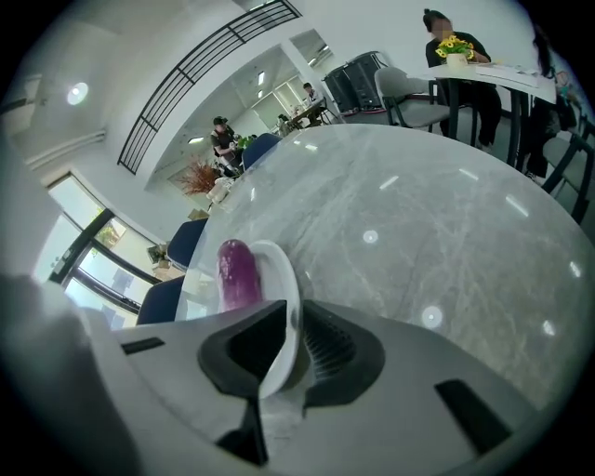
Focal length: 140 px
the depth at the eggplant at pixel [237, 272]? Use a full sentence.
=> Along the camera's viewing axis, the eggplant at pixel [237, 272] is 135 mm out.
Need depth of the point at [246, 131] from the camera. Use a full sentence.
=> Along the camera's viewing axis, the point at [246, 131] is 5559 mm out.
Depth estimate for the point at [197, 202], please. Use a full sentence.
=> The z-distance from the camera to the point at [197, 202] is 4691 mm.
